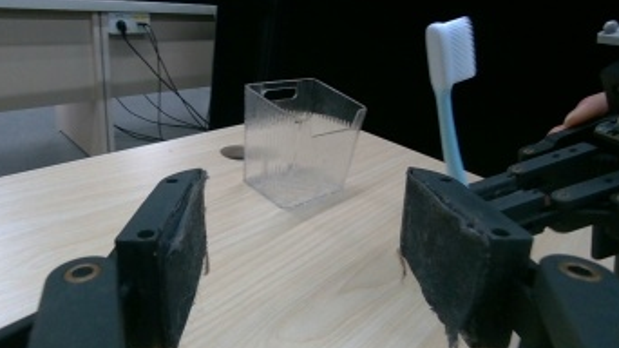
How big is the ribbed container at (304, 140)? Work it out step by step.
Real size ≈ 15.0 cm
Edge pixels: (305, 78), (305, 202)
Apparent size = 202 − 78 = 124 px
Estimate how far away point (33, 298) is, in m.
0.279
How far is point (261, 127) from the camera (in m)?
0.413
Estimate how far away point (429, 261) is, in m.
0.090
